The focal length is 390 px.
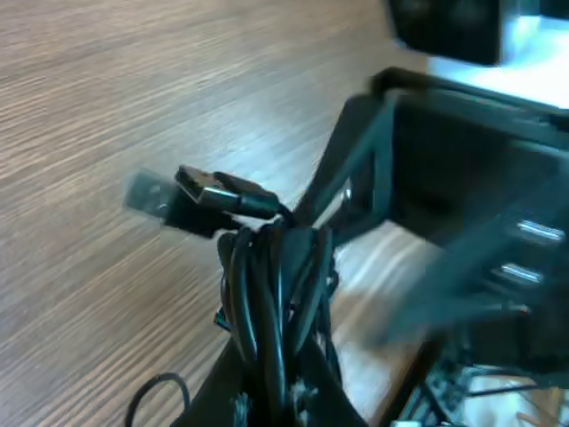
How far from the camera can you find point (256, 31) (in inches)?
14.48

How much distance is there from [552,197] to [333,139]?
76mm

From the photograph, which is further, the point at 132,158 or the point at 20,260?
the point at 132,158

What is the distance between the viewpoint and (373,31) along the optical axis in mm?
490

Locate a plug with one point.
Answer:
(209, 192)

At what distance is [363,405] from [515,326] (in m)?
0.17

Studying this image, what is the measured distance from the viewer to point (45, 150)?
9.41 inches

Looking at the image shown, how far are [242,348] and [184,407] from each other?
0.22 m

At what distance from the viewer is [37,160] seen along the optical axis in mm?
235

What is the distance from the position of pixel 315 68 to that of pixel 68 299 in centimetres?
32.1

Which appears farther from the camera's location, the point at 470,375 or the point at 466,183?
the point at 470,375

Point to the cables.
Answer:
(272,285)

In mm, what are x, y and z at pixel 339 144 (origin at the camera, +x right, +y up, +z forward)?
(21, 27, 151)

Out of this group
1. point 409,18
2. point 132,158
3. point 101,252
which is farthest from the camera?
point 132,158

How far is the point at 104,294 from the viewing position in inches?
9.65

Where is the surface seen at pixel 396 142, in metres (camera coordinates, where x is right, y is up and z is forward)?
(0.046, 0.029, 0.160)

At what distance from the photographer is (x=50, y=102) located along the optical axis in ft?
0.81

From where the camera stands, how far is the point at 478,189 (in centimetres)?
14.1

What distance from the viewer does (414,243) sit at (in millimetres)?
459
